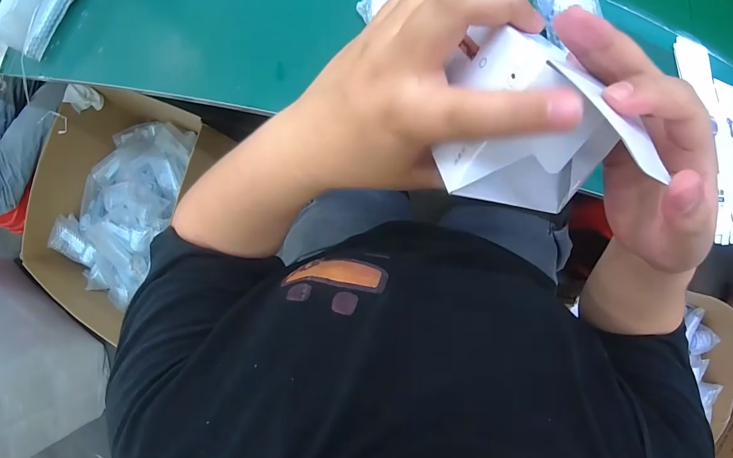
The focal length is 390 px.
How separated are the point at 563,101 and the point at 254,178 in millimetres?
174

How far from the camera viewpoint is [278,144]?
0.21 m

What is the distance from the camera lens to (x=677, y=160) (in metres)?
0.13

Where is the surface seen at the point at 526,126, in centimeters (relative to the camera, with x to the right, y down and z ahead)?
(5.1, -3.3, 11.3)

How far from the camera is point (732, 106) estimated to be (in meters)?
0.35

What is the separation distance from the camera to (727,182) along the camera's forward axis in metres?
0.35

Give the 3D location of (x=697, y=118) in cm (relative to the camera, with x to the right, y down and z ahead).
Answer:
(13.1, -4.5, 10.8)

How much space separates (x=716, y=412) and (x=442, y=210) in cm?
92.8

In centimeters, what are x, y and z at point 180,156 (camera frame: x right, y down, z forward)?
(-56.4, -20.7, 104.8)

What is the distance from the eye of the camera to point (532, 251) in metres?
0.55

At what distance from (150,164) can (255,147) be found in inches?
38.35

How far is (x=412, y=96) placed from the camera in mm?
148

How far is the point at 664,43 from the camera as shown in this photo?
0.39m

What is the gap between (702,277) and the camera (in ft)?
3.17

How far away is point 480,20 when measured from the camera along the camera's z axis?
0.421ft

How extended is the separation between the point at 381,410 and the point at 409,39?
17.6cm
